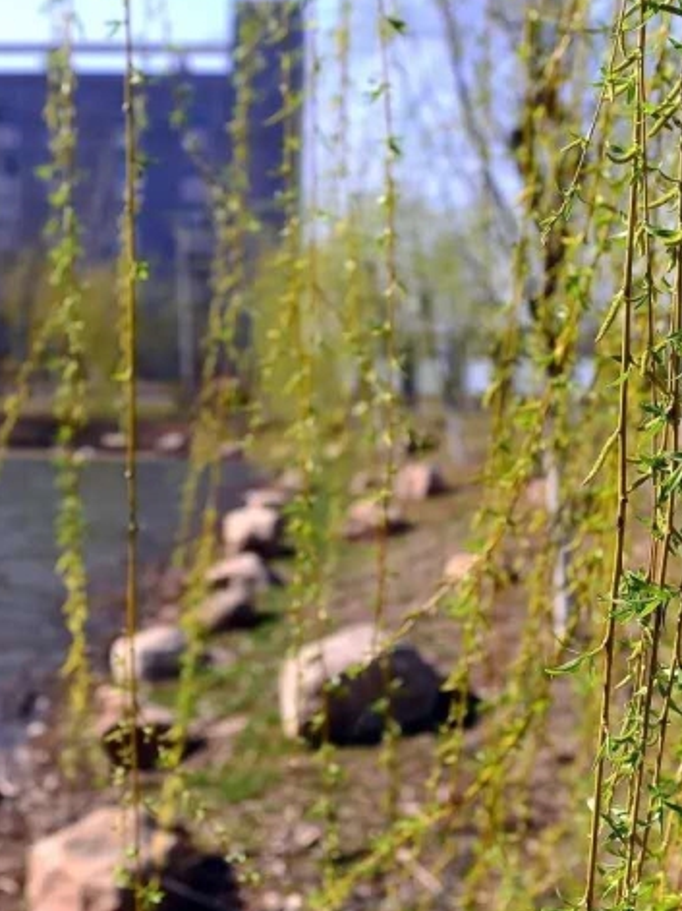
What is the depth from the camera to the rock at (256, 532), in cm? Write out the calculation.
Edges: (221, 528), (284, 528)
True size across the line of sight ≈ 33.3 cm
Apparent size = 284 - 221 = 63 px
Focal length ≈ 1440 px
Distance = focal length × true size / apparent size = 1440 × 33.3 / 63 = 761.1 cm
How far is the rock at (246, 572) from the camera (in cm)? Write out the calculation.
Edges: (204, 577), (281, 580)
True size across the line of sight ≈ 33.0 cm
Apparent size = √((281 - 204)² + (580 - 577)²) = 77 px
Distance = focal length × true size / apparent size = 1440 × 33.0 / 77 = 617.1 cm
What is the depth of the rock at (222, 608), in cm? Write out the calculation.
Edges: (196, 610), (256, 609)
True size across the line of sight ≈ 23.8 cm
Apparent size = √((256 - 196)² + (610 - 609)²) = 60 px
Distance = focal length × true size / apparent size = 1440 × 23.8 / 60 = 571.2 cm
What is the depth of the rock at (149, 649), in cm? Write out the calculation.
Edges: (110, 652), (184, 652)
True size across the line of sight ≈ 25.2 cm
Apparent size = 184 - 110 = 74 px
Distance = focal length × true size / apparent size = 1440 × 25.2 / 74 = 490.4 cm
